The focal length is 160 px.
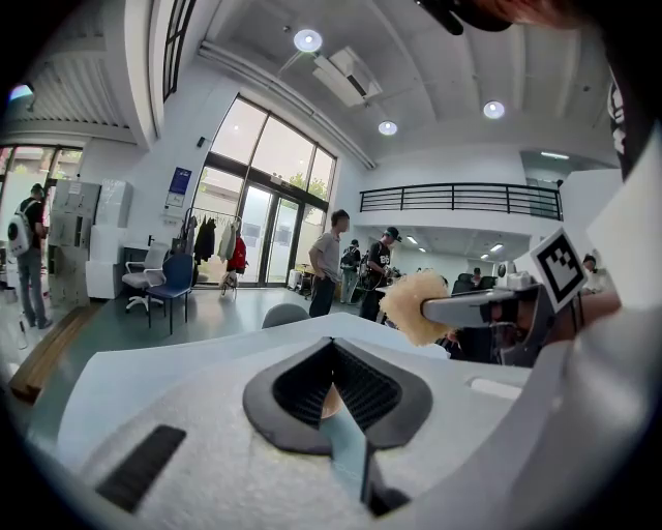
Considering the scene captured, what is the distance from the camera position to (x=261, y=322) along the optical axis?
207.4cm

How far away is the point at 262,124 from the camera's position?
2.962 metres

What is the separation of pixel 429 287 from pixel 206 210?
3438mm

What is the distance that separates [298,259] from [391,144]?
5246 millimetres

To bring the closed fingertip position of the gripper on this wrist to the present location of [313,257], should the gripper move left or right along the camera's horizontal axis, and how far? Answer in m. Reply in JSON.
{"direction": "left", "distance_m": 0.190}

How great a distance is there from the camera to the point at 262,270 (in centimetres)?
363.8

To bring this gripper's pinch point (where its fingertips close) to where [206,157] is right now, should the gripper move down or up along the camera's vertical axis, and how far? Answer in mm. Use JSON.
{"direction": "up", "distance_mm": 2081}

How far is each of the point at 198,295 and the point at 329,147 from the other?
5.347m

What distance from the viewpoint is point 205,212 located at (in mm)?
2434

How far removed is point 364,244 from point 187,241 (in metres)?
5.463

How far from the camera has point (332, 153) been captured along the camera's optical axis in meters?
4.697

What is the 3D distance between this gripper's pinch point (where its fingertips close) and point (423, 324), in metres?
0.119

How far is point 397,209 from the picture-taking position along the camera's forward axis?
4614mm

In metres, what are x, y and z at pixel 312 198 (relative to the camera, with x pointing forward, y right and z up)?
(4.474, -0.551, 1.850)

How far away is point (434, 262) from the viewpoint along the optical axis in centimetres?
582.6

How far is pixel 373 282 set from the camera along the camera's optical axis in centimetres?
220.1

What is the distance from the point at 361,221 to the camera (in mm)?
5456

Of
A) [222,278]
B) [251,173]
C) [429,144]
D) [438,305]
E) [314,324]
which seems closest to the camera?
[438,305]

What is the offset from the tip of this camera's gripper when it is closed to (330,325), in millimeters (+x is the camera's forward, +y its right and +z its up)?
(639, -12, -277)

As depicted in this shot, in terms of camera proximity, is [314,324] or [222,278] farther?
[222,278]

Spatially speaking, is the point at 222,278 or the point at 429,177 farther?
the point at 429,177

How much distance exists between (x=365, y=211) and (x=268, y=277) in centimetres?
392.2

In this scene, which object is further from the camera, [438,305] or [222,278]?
[222,278]

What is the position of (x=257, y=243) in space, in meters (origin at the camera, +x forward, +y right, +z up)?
(3.486, -1.760, 0.384)

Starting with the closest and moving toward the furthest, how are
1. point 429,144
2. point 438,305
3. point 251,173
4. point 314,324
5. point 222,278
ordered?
1. point 438,305
2. point 314,324
3. point 222,278
4. point 251,173
5. point 429,144

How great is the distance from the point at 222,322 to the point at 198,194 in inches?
97.19

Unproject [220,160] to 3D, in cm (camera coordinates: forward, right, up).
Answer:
(252.2, -229.6, 206.1)
